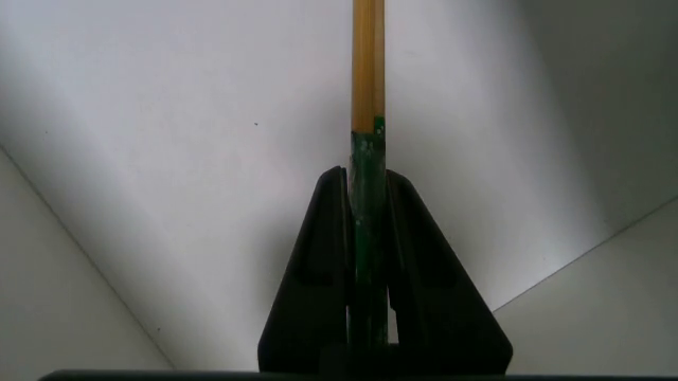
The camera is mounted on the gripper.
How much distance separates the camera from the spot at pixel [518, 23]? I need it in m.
~0.181 m

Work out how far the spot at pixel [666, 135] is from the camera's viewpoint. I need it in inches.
~7.8 in

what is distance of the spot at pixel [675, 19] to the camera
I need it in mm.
~191 mm

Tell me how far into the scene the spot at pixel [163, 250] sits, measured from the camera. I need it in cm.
~17.0 cm

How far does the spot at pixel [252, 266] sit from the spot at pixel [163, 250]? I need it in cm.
~4.3 cm

